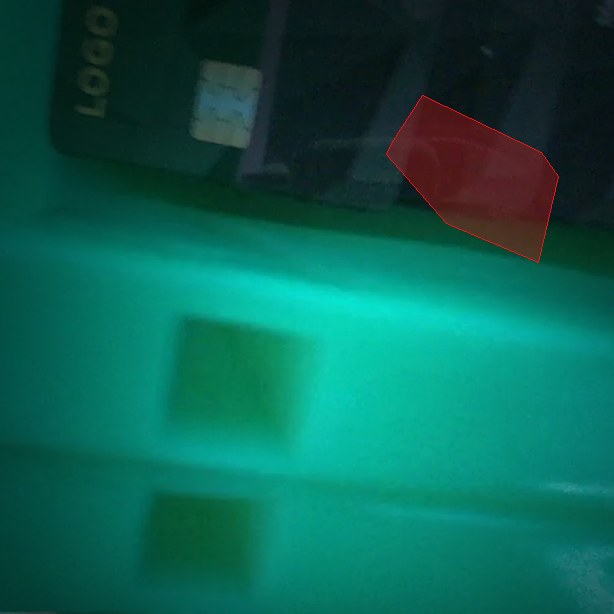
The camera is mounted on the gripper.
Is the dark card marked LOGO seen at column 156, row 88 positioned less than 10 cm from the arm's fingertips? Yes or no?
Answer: Yes.
